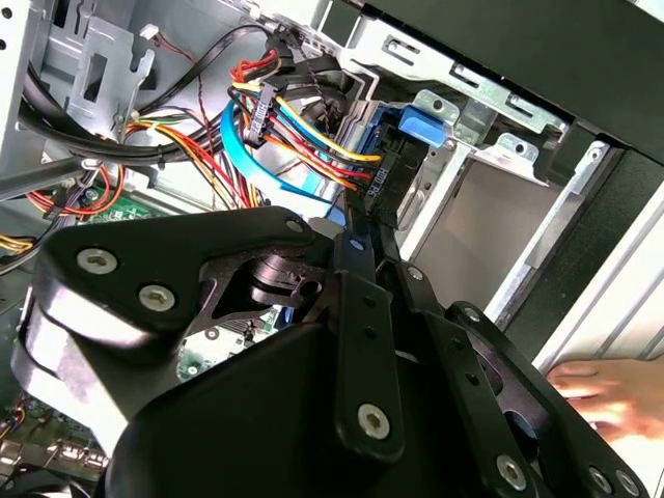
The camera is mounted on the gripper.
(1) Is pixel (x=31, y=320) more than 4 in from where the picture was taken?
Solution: Nope
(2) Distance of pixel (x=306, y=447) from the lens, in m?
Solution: 0.064 m
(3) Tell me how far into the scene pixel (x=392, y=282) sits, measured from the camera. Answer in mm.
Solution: 129 mm
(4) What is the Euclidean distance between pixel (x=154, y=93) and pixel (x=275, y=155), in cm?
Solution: 9.5 cm
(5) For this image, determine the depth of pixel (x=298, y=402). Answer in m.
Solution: 0.071 m
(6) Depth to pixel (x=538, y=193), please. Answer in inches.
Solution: 7.1 in
